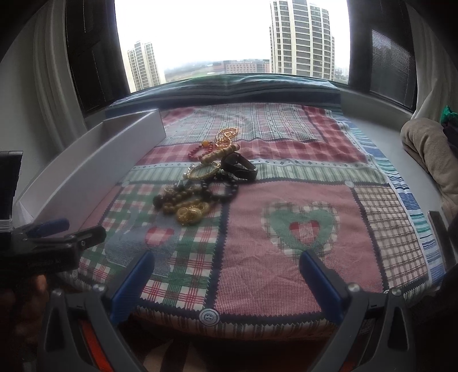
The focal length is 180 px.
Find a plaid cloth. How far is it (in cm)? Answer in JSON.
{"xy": [232, 265], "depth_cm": 20.8}
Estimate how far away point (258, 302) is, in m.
0.17
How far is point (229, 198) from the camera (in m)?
0.29
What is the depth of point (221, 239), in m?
0.24
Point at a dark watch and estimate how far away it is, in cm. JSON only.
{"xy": [234, 163], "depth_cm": 33.3}
